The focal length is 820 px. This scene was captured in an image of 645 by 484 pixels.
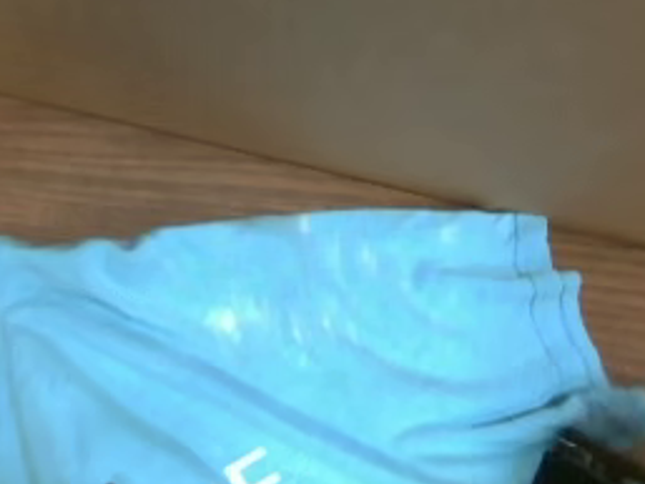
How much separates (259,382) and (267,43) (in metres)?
0.175

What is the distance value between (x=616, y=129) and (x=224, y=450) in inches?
9.10

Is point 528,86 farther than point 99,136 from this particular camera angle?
No

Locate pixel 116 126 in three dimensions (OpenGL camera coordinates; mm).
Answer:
(-115, 64, -442)

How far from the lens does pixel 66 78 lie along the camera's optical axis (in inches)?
15.61

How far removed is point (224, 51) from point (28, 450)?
0.207 metres

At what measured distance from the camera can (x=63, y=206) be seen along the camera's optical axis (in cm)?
41.9

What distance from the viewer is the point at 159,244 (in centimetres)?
41.8

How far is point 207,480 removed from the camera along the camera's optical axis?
0.401 meters

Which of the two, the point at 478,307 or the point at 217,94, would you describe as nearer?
the point at 217,94

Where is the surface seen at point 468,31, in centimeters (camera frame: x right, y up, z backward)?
(5.2, 7.9, -31.5)

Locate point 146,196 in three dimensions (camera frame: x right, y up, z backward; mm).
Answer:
(-96, 24, -435)

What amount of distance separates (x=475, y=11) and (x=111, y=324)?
0.736ft

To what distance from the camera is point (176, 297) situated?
0.414m

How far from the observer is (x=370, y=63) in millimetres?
346

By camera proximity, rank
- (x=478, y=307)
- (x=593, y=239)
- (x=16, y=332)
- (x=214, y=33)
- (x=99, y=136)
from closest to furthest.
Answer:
1. (x=214, y=33)
2. (x=16, y=332)
3. (x=99, y=136)
4. (x=478, y=307)
5. (x=593, y=239)

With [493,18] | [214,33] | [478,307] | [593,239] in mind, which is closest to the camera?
[493,18]

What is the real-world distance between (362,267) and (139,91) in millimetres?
154

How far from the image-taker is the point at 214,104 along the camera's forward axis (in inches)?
15.87

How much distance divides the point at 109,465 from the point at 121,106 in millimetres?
182

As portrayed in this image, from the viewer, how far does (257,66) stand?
0.360m

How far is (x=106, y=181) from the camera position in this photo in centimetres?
43.1

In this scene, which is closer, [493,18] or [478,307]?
[493,18]
